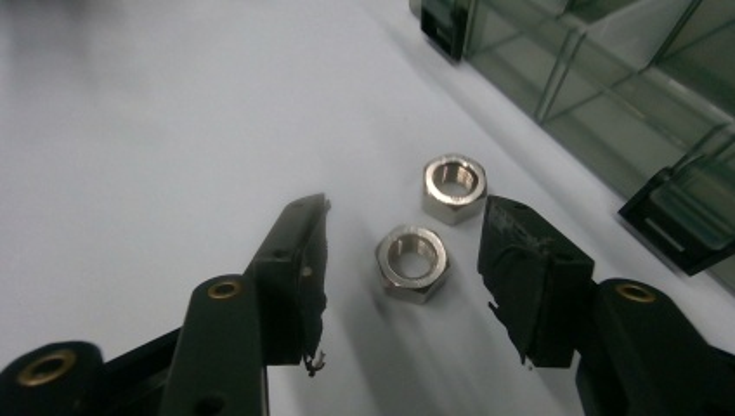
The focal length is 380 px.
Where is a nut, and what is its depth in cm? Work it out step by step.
Pixel: (455, 182)
Endpoints: (455, 155), (455, 224)
Apparent size = 224 − 155 = 69 px
Real size ≈ 2.4 cm
Distance from the camera = focal length × real size / apparent size = 380 × 2.4 / 69 = 13.2 cm
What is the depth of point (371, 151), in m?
0.150
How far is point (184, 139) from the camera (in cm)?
16.0
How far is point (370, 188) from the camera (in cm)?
14.1
